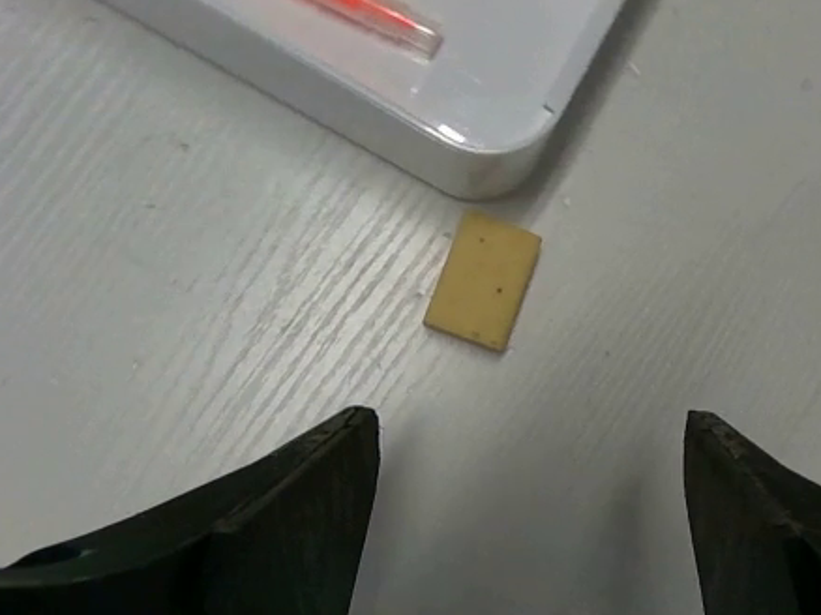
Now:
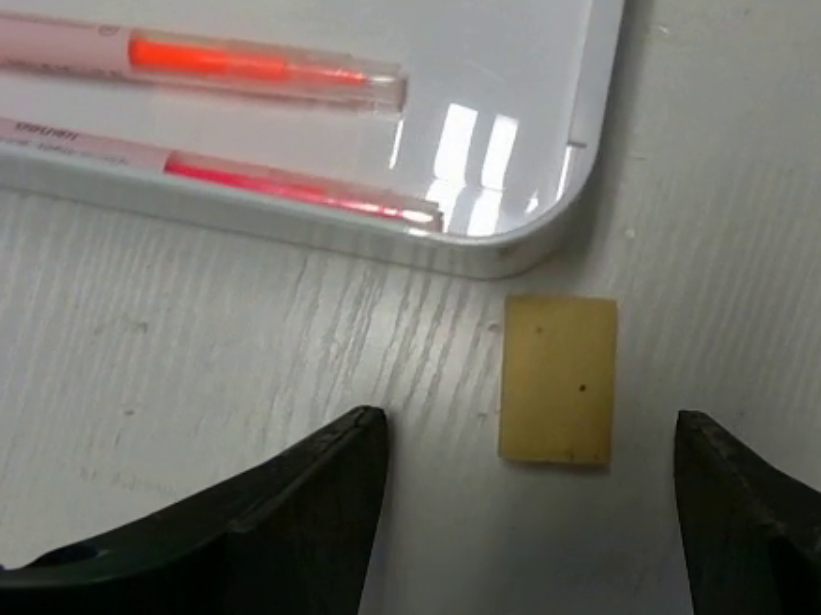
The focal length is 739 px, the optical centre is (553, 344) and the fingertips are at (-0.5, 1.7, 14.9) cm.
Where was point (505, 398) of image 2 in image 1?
[439, 286]
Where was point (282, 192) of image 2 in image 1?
[333, 70]
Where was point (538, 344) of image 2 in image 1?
[478, 250]
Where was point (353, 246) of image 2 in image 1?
[365, 138]
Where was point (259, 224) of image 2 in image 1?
[303, 96]
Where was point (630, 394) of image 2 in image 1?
[534, 309]
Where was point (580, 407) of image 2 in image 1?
[493, 303]
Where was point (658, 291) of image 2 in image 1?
[576, 246]
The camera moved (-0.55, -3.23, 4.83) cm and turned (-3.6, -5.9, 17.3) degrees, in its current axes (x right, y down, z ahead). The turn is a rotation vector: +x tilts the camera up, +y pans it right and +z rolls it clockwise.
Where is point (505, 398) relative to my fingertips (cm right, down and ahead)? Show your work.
Match in image 1: (439, 286)
Lens distortion: small
With the camera's turn undone = (439, 286) rotated by (3.6, 5.9, -17.3) degrees = (496, 266)
Parallax in y = 266 - 398 = -132 px
Pixels from centre = 266 - 344 = -78 px
Depth = (focal length × move down - pixels from centre × move ahead) / parallax = (739 × (-3.23) - (-78) × 4.83) / (-132) = (-2386.97 - (-376.74)) / (-132) = -2010.23 / (-132) = 15.2 cm
Right of the camera = (x - centre x) × depth / focal length = (505 - 553) × 15.2 / 739 = -1.0 cm
Down from the camera = (y - centre y) × depth / focal length = (398 - 344) × 15.2 / 739 = 1.1 cm
From the fingertips = (right, down, depth) - fingertips = (-1.0, 1.1, 15.2) - (-0.5, 1.7, 14.9) = (-0.5, -0.6, 0.3) cm
Would the fingertips close on that exact spot? maybe
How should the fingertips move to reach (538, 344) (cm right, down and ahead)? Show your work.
Match in image 1: (478, 250)
Lens distortion: small
With the camera's turn undone = (478, 250) rotated by (3.6, 5.9, -17.3) degrees = (521, 219)
Parallax in y = 219 - 344 = -125 px
Pixels from centre = 219 - 344 = -125 px
Depth = (focal length × move down - pixels from centre × move ahead) / parallax = (739 × (-3.23) - (-125) × 4.83) / (-125) = (-2386.97 - (-603.75)) / (-125) = -1783.22 / (-125) = 14.3 cm
Right of the camera = (x - centre x) × depth / focal length = (538 - 553) × 14.3 / 739 = -0.3 cm
Down from the camera = (y - centre y) × depth / focal length = (344 - 344) × 14.3 / 739 = 0.0 cm
From the fingertips = (right, down, depth) - fingertips = (-0.3, 0.0, 14.3) - (-0.5, 1.7, 14.9) = (0.2, -1.7, -0.6) cm
Would the fingertips close on that exact spot? maybe
